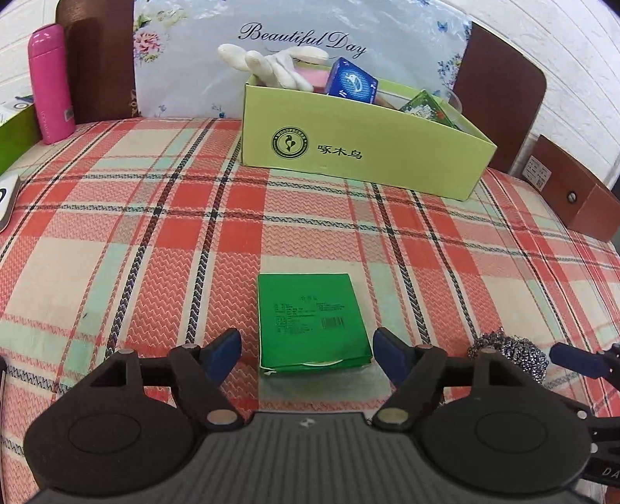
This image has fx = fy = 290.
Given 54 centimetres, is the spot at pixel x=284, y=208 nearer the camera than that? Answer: yep
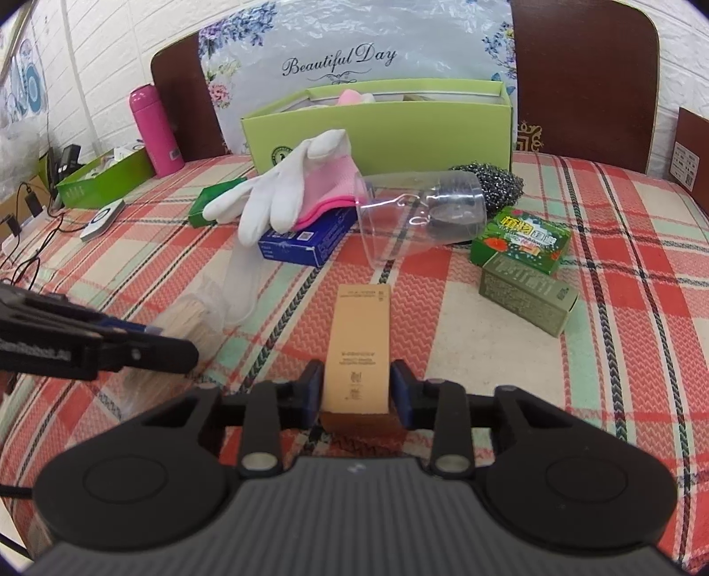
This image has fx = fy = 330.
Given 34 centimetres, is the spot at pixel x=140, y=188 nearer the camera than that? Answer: nope
